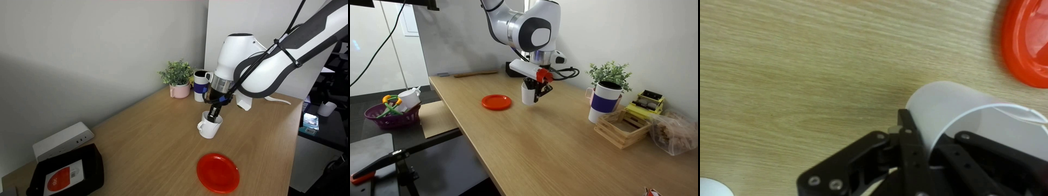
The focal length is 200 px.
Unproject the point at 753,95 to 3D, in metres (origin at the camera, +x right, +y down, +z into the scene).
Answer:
(-0.120, -0.003, 0.197)

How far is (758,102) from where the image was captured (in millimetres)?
200

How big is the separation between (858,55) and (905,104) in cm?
7.3

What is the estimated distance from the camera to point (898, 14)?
17.6cm

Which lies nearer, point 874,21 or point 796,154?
point 874,21

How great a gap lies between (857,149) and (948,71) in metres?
0.140

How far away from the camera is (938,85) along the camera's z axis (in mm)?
163

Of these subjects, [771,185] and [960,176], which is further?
[771,185]

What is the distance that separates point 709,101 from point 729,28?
3.05 inches

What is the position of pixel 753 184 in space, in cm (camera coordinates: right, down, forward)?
(-15.2, 10.7, 25.0)

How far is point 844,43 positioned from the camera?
18.2 centimetres

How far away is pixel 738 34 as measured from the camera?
0.560ft

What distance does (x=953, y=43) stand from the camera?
0.190m

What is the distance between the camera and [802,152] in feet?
0.767

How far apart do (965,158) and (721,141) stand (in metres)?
0.244

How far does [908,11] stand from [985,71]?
0.103 meters

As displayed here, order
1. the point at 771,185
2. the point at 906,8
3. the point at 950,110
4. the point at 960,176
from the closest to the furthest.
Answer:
1. the point at 960,176
2. the point at 950,110
3. the point at 906,8
4. the point at 771,185

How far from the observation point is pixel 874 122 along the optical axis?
22.3 centimetres

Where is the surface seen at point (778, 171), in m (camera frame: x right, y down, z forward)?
(-0.117, 0.089, 0.244)

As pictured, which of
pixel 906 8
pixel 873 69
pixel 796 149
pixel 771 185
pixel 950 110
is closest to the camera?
pixel 950 110

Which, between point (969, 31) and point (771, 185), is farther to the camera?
point (771, 185)

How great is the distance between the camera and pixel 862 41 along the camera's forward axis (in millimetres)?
183

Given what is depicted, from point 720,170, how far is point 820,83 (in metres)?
0.167
